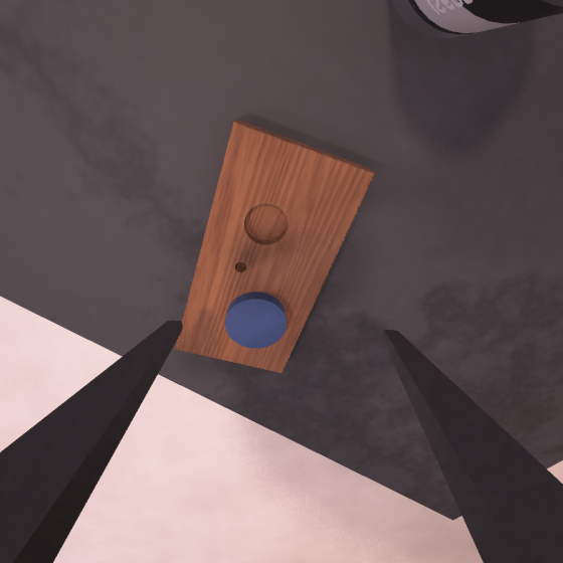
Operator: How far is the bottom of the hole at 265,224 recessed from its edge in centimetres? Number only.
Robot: 0.6
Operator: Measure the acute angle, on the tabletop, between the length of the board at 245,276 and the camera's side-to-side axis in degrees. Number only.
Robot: 71
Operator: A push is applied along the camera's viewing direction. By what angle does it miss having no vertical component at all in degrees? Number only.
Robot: 60
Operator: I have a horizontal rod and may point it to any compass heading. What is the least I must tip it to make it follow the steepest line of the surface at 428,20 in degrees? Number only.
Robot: 89
